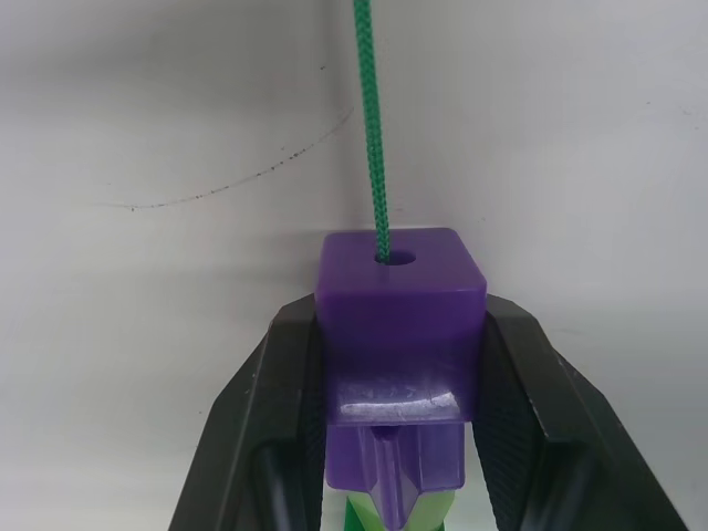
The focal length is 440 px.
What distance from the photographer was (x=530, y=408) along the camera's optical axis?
61mm

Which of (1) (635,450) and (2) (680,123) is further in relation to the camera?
(2) (680,123)

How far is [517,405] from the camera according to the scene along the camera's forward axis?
6.3 cm

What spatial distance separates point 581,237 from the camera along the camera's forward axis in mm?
93

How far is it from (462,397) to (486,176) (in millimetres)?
44

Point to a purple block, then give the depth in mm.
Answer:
[399, 291], 74 mm

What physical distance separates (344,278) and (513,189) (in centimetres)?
4.1

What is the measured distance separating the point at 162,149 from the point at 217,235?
0.069 feet

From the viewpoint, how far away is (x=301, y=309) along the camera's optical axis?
0.083 m

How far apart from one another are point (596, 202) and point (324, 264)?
58 mm

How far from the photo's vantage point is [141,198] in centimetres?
9.5

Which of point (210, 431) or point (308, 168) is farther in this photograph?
point (308, 168)

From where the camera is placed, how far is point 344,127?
0.085 m

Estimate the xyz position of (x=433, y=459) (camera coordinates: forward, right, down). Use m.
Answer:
(0.095, 0.017, 0.043)

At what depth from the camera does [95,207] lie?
97 mm

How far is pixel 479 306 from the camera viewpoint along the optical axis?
2.95 inches

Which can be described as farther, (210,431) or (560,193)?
(560,193)

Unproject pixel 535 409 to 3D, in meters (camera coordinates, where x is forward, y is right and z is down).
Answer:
(0.061, 0.026, 0.020)
